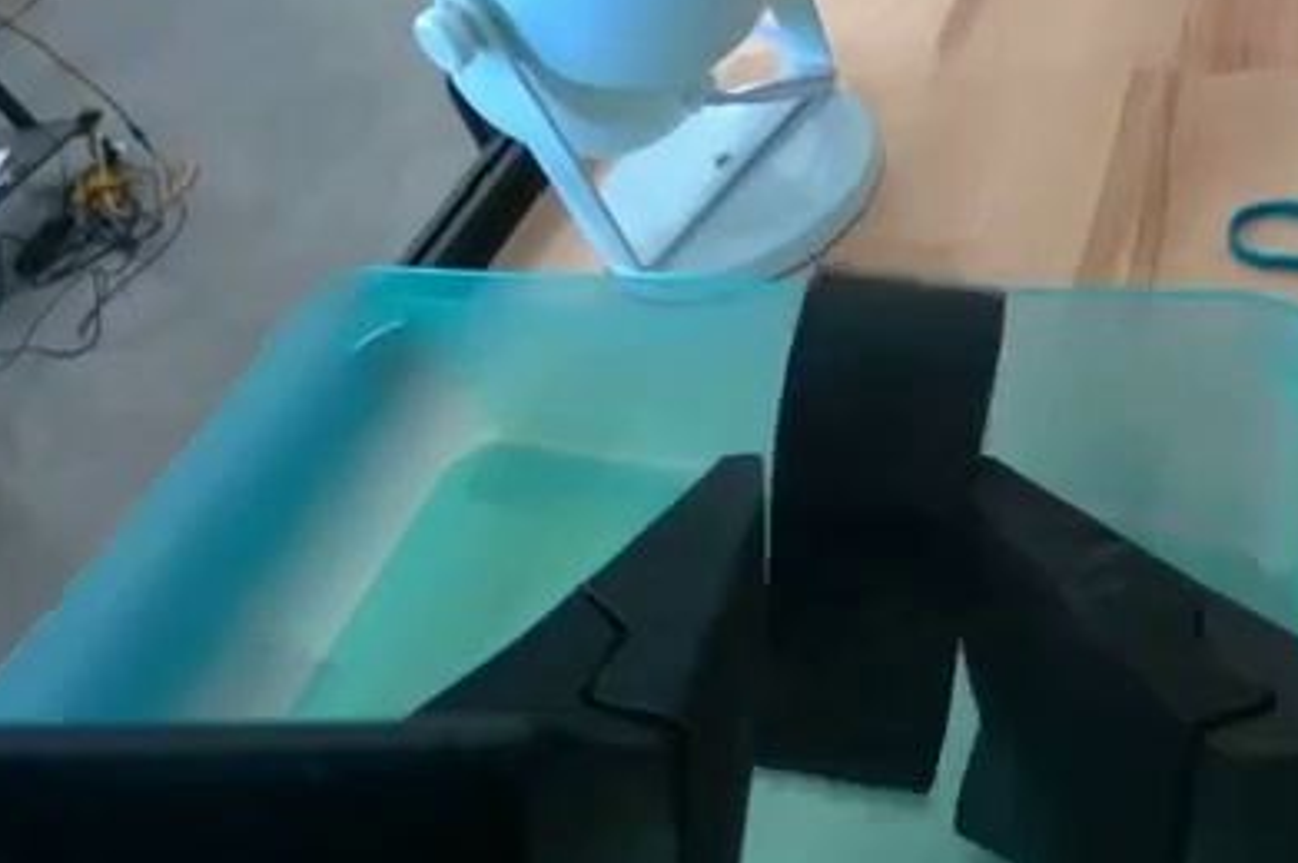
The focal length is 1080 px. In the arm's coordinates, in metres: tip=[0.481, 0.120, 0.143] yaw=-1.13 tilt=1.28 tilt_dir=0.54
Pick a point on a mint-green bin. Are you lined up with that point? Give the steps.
Mint-green bin: pixel (469, 423)
Going straight down, the gripper lands at: (862, 503)
Error right in the image ≈ -0.138 m
Error up in the image ≈ 0.162 m
Image right, in the arm's axes = (cos(yaw), sin(yaw)) = (cos(-1.13), sin(-1.13)) = (0.427, -0.904)
Image up, in the arm's axes = (-sin(yaw), cos(yaw)) = (0.904, 0.427)
Move = error right × image right + error up × image up = -0.138 × (0.427, -0.904) + 0.162 × (0.904, 0.427) = (0.088, 0.194) m
Target = tip + move = (0.481, 0.120) + (0.088, 0.194) = (0.569, 0.314) m
Distance to move = √(0.088² + 0.194²) = 0.213 m
Lined up (within 0.02 m)? 0.213 ≥ 0.02, so no
